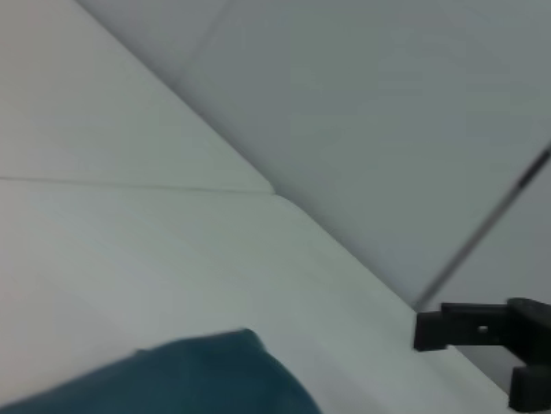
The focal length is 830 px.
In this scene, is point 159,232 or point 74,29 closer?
point 159,232

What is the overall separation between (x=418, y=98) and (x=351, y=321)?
0.886 feet

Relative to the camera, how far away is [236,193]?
0.817m

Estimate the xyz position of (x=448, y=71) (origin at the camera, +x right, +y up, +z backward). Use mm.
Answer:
(177, 138, -850)

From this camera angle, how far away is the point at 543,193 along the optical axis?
81.3cm

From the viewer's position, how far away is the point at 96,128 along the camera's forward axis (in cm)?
72.6

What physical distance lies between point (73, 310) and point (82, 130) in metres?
0.274

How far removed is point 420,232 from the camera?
0.865 metres

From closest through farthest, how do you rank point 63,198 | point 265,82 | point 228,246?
point 63,198
point 228,246
point 265,82

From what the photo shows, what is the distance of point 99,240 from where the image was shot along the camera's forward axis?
54.8cm

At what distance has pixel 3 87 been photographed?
669 millimetres

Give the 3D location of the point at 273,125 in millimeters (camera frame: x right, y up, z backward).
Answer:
(-2, 92, -937)

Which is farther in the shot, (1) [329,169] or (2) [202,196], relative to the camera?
(1) [329,169]

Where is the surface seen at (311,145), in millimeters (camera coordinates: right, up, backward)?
(40, 67, -916)

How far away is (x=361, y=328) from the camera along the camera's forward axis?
0.717 meters

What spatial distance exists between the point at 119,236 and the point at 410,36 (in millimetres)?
432

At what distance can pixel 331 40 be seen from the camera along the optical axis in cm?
90.5

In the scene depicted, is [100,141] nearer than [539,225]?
Yes

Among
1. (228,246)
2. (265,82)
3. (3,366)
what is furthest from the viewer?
(265,82)

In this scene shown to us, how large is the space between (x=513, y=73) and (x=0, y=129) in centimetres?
49.1

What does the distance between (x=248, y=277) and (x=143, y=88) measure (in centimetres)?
34.3

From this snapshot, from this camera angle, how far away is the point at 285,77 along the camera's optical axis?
929mm

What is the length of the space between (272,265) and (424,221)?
22.2 cm
